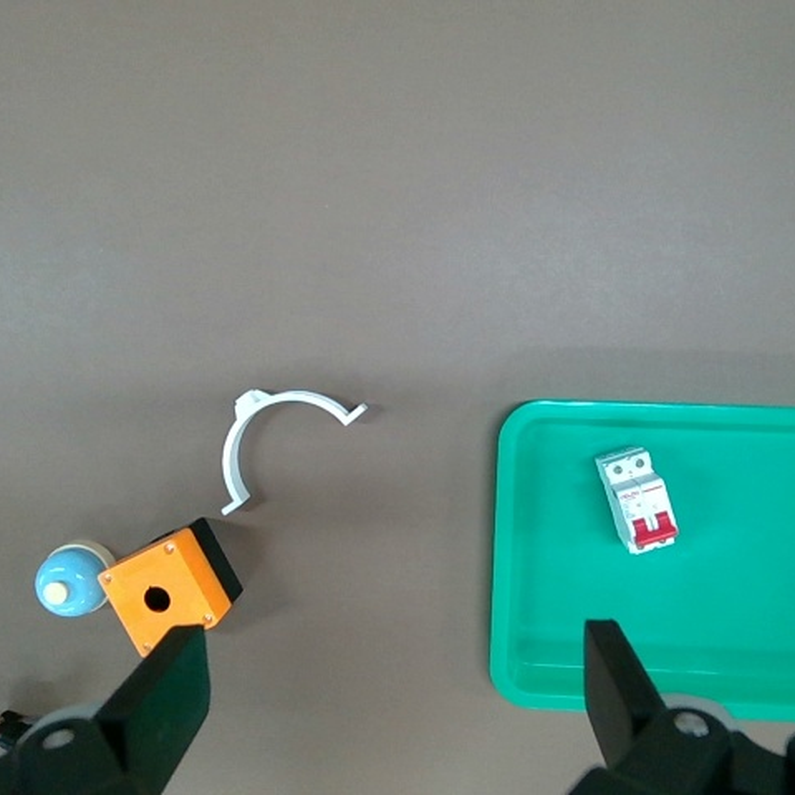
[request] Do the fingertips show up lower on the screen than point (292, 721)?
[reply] No.
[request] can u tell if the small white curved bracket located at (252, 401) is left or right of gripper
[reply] Left, I think.
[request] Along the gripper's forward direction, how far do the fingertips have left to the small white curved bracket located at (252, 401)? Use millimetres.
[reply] 380 mm ahead.
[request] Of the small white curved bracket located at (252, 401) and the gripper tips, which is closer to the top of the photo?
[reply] The small white curved bracket located at (252, 401) is closer to the top edge than the gripper tips.
